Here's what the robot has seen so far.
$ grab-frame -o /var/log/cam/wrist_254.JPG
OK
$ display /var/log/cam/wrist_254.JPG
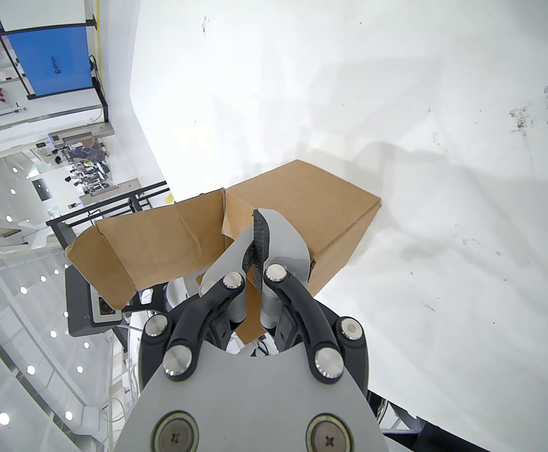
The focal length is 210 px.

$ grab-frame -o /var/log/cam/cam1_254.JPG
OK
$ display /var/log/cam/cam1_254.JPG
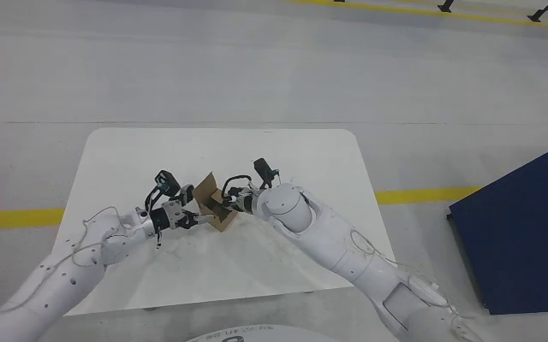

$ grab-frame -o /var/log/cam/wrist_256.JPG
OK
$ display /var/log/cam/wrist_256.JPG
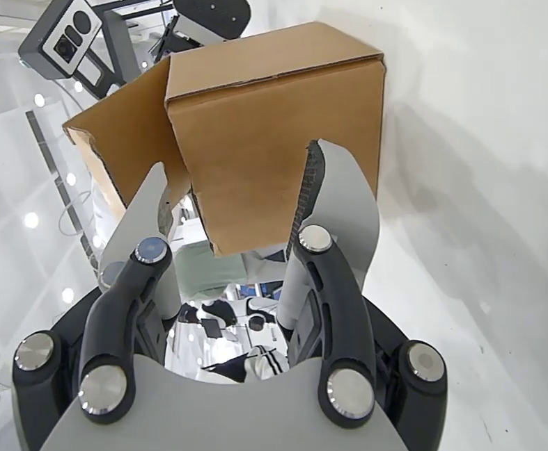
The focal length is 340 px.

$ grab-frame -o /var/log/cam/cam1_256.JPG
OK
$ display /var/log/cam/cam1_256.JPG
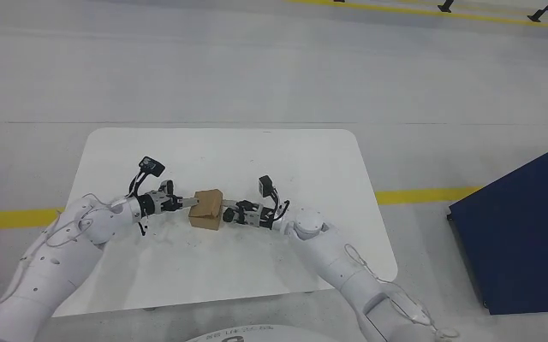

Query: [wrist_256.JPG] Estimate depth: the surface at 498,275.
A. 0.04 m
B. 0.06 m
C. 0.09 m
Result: C
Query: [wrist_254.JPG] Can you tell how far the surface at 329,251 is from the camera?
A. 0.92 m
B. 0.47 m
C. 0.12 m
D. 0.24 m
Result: C
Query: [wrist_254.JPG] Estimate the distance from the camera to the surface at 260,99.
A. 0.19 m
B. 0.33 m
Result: A
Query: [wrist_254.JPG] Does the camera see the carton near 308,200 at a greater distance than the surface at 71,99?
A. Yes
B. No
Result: B
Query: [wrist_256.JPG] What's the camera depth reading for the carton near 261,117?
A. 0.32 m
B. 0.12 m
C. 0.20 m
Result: B
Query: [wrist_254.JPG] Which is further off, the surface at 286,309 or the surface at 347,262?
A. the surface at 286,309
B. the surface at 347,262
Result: B
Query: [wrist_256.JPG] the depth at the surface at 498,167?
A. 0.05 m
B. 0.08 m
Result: B
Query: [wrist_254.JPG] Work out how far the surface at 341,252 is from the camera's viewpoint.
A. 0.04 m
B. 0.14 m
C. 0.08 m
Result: B
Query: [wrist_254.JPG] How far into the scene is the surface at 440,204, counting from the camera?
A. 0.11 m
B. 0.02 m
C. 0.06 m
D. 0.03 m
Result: A
